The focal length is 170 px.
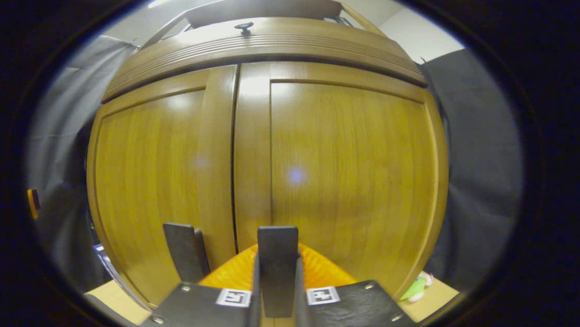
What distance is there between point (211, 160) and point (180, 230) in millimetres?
75

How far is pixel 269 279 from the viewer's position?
0.096 m

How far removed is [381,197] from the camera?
0.149 metres

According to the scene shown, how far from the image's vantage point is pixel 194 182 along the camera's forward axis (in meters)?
0.135

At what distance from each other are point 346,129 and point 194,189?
15.6 cm

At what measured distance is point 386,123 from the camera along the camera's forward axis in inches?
6.08

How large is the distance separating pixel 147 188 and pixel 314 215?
17.8cm

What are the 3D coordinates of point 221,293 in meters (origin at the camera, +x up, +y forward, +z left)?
(-0.072, 0.053, 0.032)

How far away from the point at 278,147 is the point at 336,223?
0.095 meters

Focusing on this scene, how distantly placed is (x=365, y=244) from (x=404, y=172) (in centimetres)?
9.8

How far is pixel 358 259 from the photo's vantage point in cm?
14.3

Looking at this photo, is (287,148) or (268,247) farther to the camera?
(287,148)

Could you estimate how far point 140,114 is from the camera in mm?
131

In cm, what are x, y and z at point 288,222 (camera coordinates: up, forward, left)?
(-5.9, 14.0, 0.1)

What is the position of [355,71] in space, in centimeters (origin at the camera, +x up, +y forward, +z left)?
(12.1, 15.6, -7.8)

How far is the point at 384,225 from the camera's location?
0.484 ft

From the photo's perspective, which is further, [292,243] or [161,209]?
[161,209]

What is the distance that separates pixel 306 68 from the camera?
152 millimetres

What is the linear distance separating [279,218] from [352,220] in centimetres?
7.0

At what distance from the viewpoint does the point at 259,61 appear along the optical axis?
0.152 m
